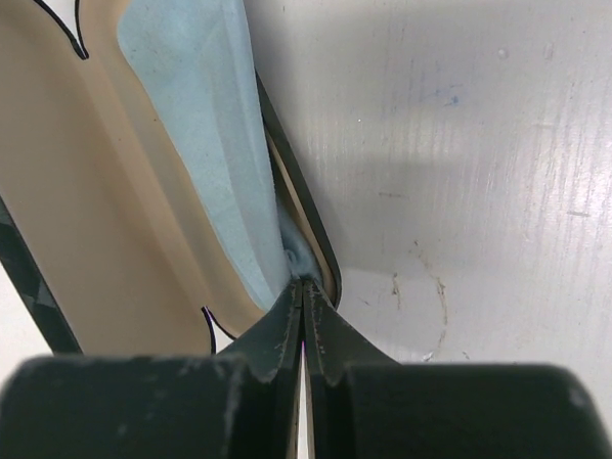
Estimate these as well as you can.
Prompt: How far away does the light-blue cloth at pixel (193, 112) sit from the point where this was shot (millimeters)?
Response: The light-blue cloth at pixel (193, 112) sits about 153 millimeters away.

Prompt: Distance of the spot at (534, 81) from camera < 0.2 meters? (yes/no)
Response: Yes

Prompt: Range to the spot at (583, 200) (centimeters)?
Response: 12.2 centimeters.

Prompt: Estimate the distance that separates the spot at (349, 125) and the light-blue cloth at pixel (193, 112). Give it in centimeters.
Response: I'd say 5.9 centimeters.

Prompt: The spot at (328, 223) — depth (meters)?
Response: That's 0.156 meters.

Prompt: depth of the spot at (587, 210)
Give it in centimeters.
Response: 12.2 centimeters or so.

